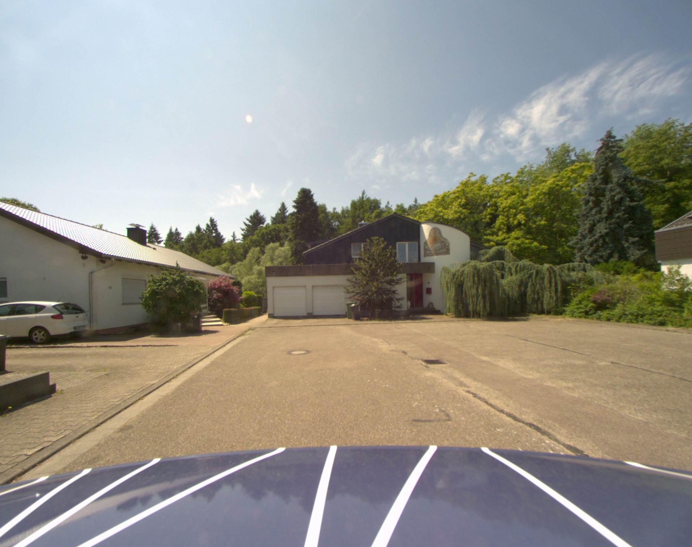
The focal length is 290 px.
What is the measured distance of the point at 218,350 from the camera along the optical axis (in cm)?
953

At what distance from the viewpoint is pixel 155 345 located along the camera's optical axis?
418 inches

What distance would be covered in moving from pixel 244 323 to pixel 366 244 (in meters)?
10.4

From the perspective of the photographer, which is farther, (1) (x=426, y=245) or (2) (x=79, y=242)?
(1) (x=426, y=245)

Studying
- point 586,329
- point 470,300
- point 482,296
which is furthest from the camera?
point 470,300

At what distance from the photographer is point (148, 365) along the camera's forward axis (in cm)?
741

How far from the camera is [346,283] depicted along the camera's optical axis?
20.4 metres

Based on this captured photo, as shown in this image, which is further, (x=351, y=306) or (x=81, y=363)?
(x=351, y=306)

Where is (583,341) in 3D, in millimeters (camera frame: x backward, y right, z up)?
(-9472, 7476, -2180)

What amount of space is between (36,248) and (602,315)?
2567 cm

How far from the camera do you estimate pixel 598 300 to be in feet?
46.9

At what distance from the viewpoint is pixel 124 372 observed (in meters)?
6.72

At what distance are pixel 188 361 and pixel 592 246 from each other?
35.9m

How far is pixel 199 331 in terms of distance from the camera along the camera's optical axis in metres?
13.1

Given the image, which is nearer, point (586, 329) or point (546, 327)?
point (586, 329)

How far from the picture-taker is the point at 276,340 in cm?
1146

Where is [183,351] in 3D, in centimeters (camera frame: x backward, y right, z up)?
(-937, -543, -258)

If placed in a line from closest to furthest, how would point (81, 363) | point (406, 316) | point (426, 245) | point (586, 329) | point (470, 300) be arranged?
point (81, 363) < point (586, 329) < point (470, 300) < point (406, 316) < point (426, 245)

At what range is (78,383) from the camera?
579 cm

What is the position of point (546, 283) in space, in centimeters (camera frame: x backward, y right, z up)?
(-1765, 1159, -65)

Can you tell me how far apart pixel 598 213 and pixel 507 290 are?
67.1ft

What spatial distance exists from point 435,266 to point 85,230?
2201 cm

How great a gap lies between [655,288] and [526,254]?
29207mm
